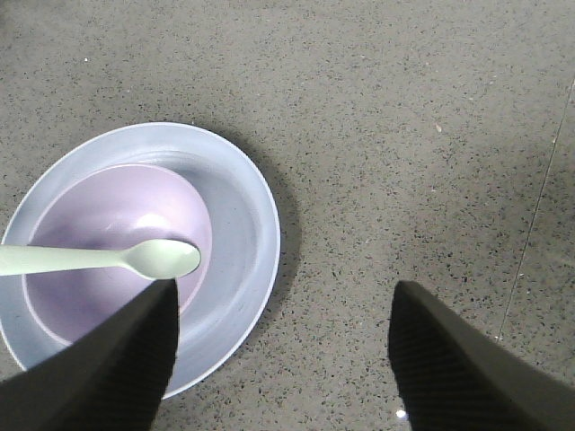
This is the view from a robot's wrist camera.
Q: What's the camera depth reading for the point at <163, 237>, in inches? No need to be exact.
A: 14 inches.
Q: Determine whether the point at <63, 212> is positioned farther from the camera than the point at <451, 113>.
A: Nope.
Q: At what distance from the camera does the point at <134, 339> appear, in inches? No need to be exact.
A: 3 inches.
